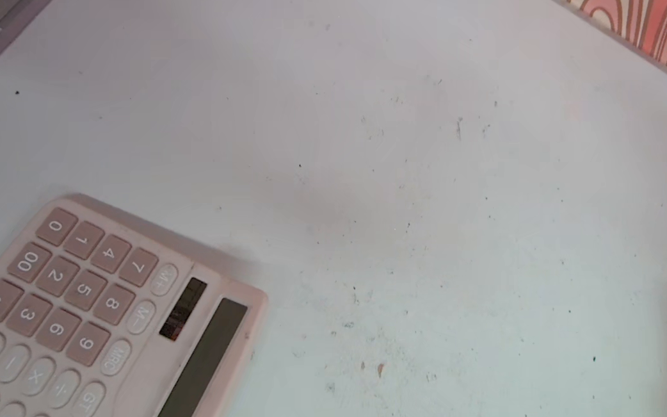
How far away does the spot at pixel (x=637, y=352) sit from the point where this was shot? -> 34.0 centimetres
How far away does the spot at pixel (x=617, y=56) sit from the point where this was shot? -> 45.5 centimetres
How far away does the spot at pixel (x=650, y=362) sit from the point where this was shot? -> 34.0 centimetres
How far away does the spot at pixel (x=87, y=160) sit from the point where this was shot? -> 29.6 centimetres
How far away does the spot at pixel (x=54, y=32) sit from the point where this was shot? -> 31.9 centimetres
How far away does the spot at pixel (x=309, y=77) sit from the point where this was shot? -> 35.4 centimetres
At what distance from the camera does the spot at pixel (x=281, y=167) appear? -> 32.4 centimetres
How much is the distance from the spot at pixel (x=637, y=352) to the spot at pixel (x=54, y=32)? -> 50.4 centimetres
